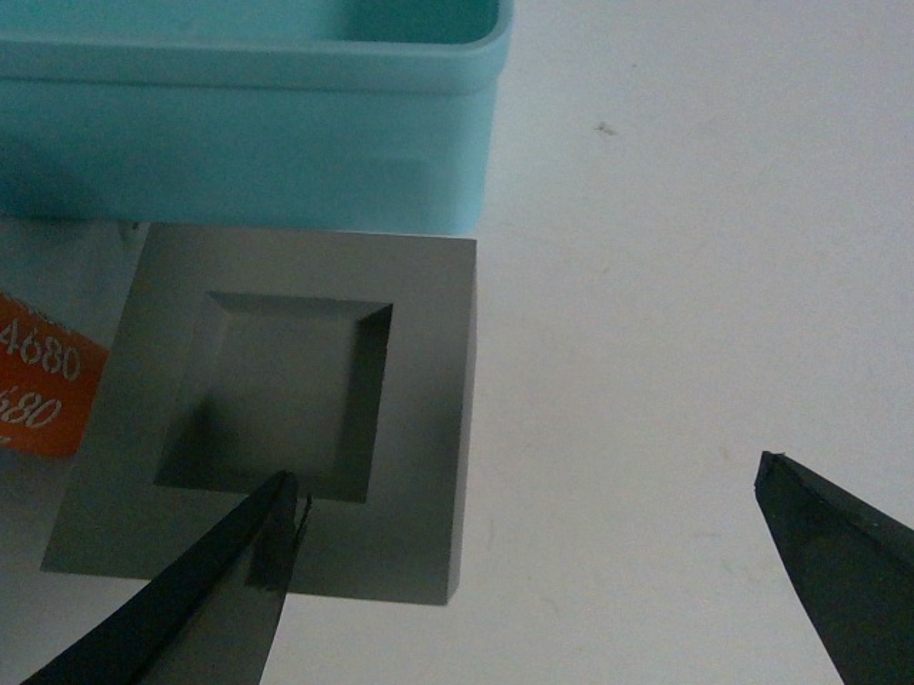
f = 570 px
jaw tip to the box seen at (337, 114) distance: 123 mm
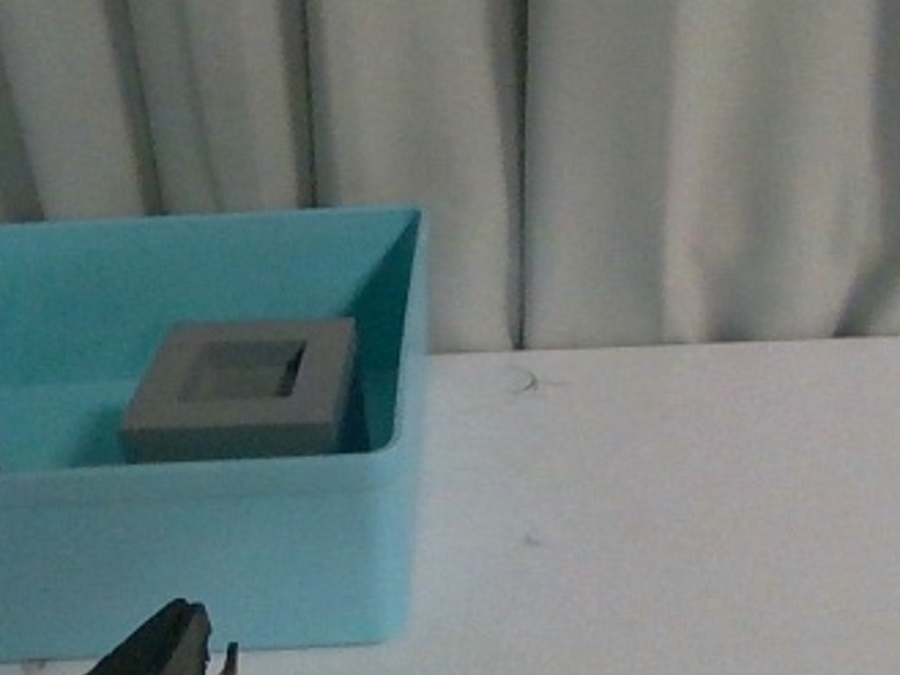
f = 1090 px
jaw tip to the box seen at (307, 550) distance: 329 mm
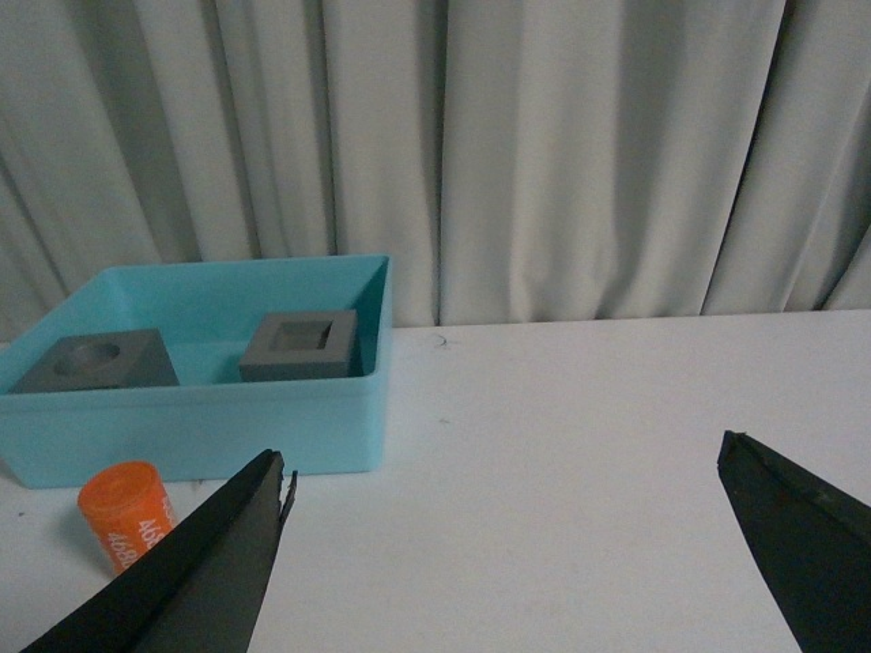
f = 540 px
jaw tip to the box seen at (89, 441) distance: 422 mm
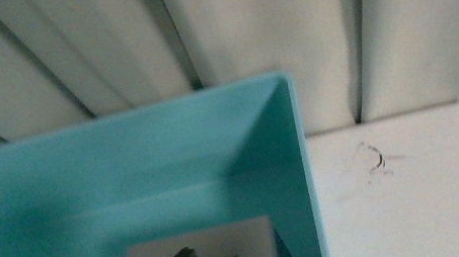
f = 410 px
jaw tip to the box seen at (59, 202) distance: 323 mm
